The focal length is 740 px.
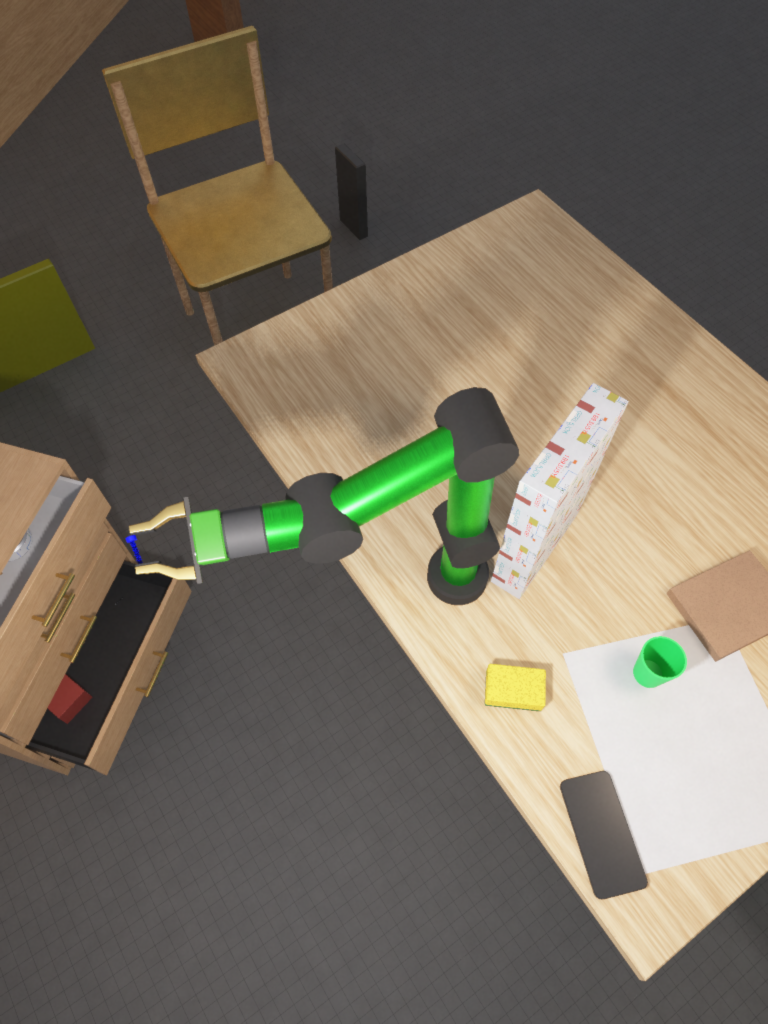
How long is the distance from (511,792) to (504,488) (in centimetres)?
51.0

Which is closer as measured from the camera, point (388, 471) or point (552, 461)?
point (388, 471)

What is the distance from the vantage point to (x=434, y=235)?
2.811 meters

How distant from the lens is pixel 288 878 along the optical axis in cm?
174.3

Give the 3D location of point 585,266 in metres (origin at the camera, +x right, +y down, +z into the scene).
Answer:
(0.430, -0.524, 1.585)

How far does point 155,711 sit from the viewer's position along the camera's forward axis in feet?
6.355

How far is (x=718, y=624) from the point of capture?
1163mm

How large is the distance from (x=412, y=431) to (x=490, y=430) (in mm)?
557

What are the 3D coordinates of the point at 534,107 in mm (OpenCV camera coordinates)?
(648, -1742, 3198)

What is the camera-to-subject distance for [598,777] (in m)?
1.066

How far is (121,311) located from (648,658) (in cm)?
220.8

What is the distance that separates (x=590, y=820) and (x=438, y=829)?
84.0 centimetres

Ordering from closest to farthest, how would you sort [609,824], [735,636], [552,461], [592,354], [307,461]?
[552,461] < [609,824] < [735,636] < [307,461] < [592,354]

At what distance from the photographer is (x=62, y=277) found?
2.718 m

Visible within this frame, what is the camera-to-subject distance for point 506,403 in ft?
4.617

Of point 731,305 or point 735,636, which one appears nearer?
point 735,636

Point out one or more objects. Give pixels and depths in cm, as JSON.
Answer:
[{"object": "cup", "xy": [659, 662], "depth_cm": 114.4}, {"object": "box", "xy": [556, 488], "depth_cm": 94.6}]

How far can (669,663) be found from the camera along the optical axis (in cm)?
112.2
